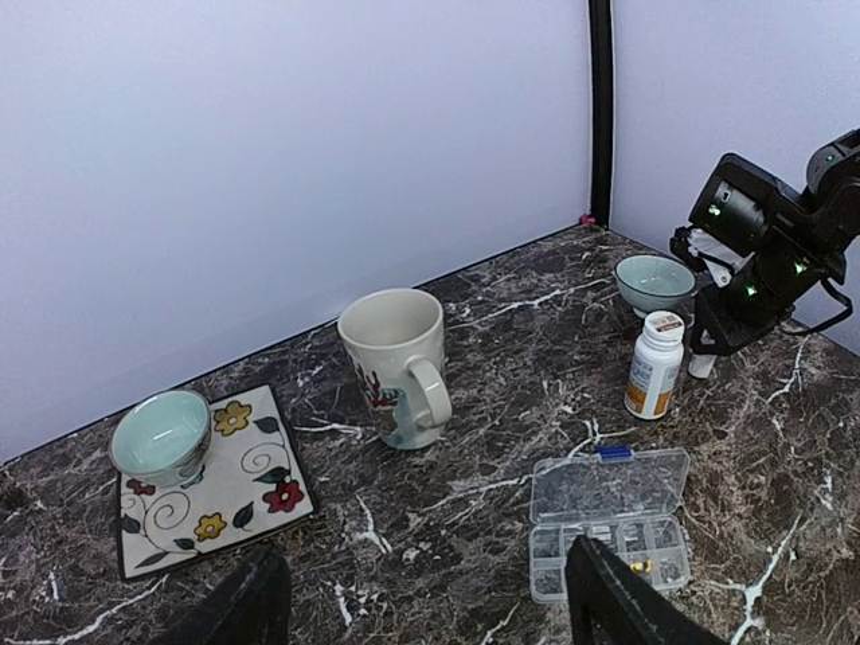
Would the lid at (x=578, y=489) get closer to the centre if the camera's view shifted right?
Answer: yes
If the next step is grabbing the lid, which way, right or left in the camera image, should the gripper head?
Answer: right
